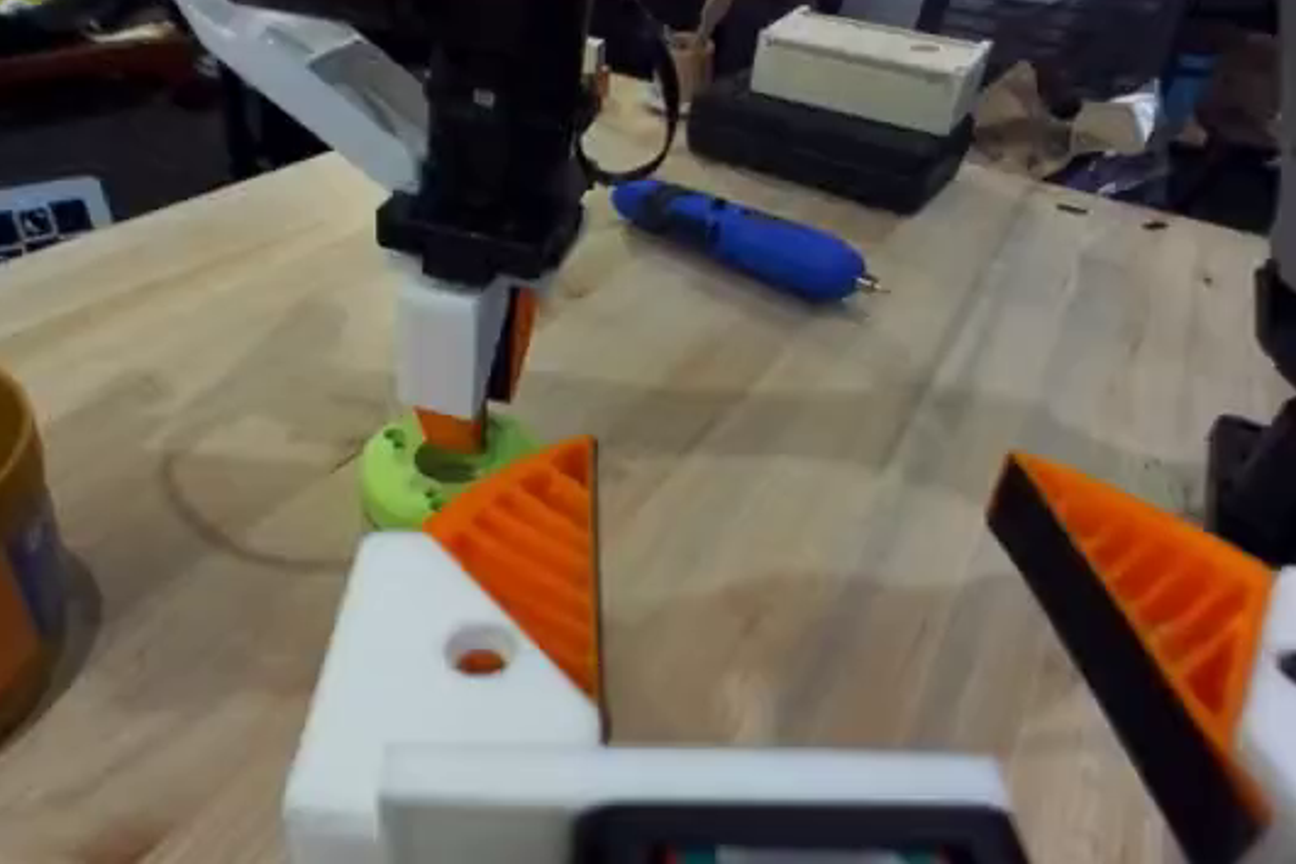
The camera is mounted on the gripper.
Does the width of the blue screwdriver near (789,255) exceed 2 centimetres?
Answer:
Yes
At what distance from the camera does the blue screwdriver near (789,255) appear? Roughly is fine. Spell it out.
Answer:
Sixty-one centimetres
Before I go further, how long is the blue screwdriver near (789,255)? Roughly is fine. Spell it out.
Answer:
Twenty-one centimetres
